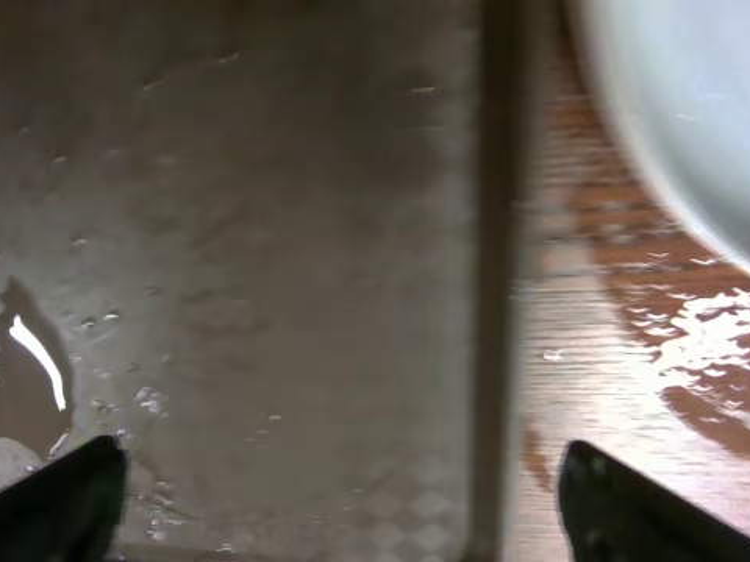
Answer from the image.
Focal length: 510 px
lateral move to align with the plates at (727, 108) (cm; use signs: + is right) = 8.7
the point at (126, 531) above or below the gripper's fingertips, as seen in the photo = below
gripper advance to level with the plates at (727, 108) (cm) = 4.7
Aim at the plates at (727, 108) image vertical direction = up
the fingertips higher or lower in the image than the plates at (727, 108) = lower
